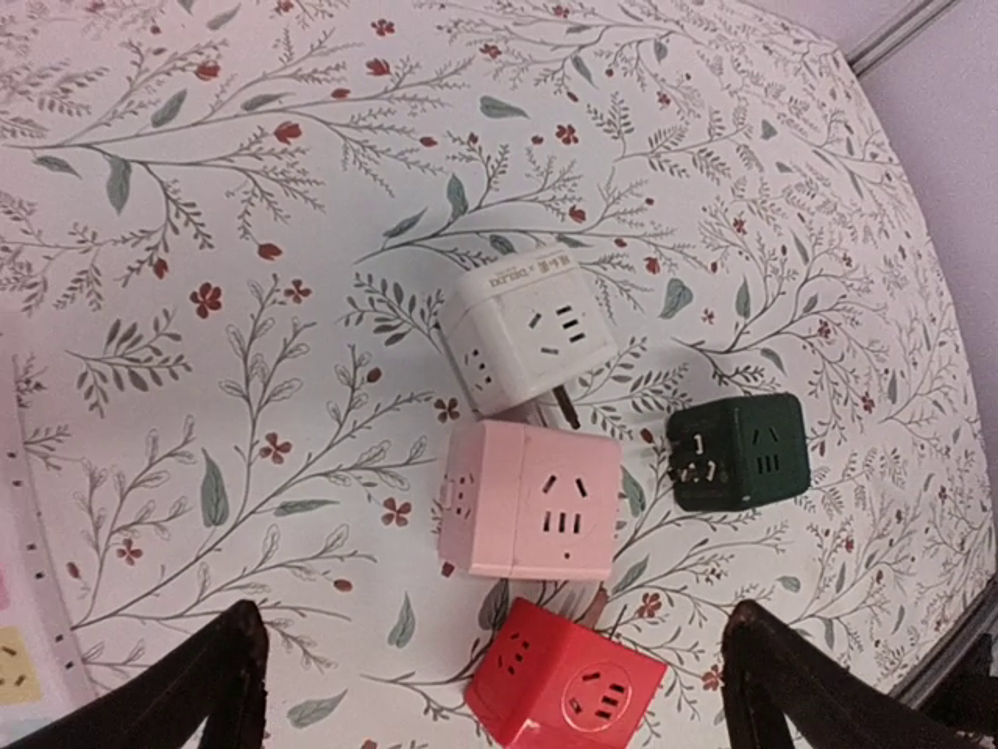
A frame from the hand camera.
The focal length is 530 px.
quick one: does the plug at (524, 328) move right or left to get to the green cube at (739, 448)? Right.
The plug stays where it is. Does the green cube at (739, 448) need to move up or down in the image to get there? Up.
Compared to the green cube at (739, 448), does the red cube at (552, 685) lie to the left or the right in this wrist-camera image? Left.
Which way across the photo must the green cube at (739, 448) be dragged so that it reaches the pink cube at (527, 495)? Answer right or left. Left.
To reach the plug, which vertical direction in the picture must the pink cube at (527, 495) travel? Up.
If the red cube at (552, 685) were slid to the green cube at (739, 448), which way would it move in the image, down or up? Up.
